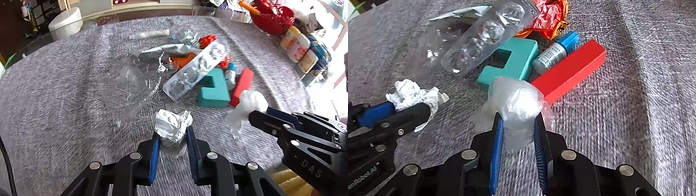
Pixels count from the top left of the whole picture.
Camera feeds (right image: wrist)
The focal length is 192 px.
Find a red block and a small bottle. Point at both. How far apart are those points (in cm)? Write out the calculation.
Red block: at (571, 70), depth: about 16.0 cm
Small bottle: at (555, 53), depth: about 17.7 cm
Gap across the image: about 1.9 cm
Depth gap = 17.7 - 16.0 = 1.7 cm
Total distance = sqrt(gap across the image^2 + depth gap^2) = sqrt(1.9^2 + 1.7^2) = 2.5 cm
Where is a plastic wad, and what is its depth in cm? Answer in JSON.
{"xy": [520, 107], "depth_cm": 11.4}
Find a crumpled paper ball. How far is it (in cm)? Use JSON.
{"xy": [413, 93], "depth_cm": 15.1}
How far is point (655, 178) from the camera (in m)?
0.104
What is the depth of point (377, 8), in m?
0.425
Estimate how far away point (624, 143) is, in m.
0.131
